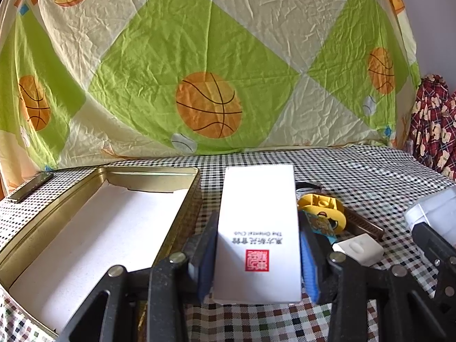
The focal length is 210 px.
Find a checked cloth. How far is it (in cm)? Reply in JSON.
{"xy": [233, 339], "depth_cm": 11.4}
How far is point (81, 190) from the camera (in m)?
0.245
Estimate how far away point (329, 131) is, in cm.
57.2
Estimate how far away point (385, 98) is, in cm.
58.0
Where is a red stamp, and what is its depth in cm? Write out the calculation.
Pixel: (256, 259)
Edges: (245, 260), (269, 260)
Size in pixels = 269 − 245 = 24 px
Actual size ≈ 1.1 cm
Depth = focal length × actual size ÷ size in pixels = 210 × 1.1 ÷ 24 = 9.6 cm
